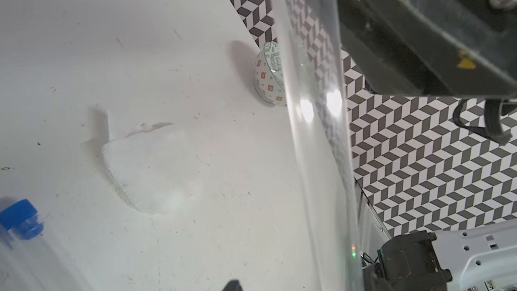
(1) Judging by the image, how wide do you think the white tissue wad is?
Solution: ~87 mm
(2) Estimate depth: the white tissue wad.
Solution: ~255 mm
